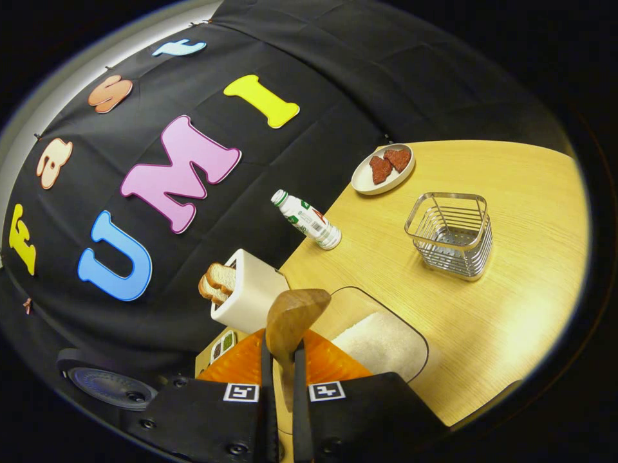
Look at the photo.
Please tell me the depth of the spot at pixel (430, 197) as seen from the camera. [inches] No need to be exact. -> 10 in, roughly.
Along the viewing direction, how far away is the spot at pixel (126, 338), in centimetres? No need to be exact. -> The camera is 50 cm from the spot at pixel (126, 338).
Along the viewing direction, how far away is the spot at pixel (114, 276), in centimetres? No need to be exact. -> It's roughly 50 cm from the lens.
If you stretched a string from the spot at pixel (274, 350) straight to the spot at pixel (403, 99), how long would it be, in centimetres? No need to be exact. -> Roughly 102 cm in a straight line.
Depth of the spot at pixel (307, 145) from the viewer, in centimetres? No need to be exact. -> Maybe 71 cm.
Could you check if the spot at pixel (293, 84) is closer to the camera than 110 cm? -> yes
